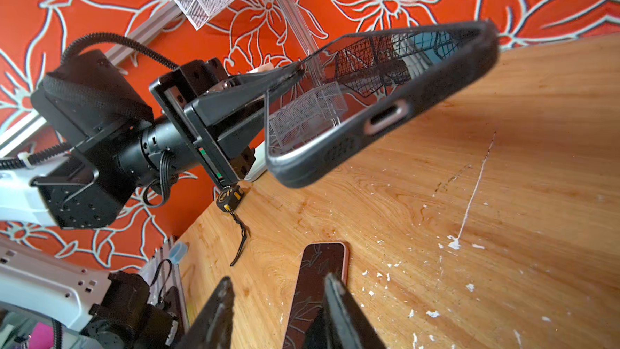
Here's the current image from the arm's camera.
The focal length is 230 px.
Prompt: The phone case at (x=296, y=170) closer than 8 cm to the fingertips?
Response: yes

